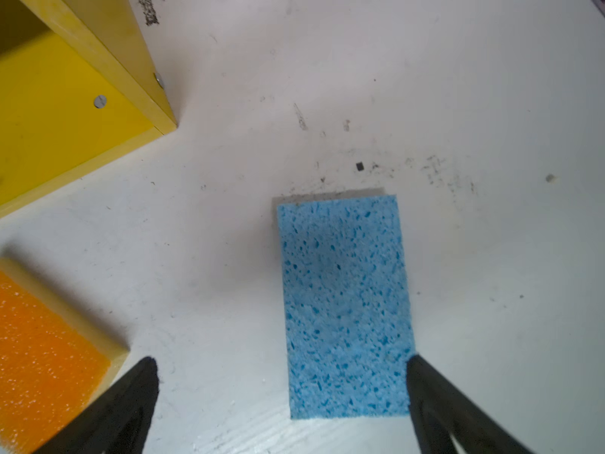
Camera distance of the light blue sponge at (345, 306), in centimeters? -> 15.9 cm.
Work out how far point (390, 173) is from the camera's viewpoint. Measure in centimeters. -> 18.0 cm.
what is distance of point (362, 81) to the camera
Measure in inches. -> 7.4 in.
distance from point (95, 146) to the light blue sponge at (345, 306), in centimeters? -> 19.8 cm.
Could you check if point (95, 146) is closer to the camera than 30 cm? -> Yes.
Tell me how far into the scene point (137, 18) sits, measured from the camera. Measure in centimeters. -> 19.2 cm.
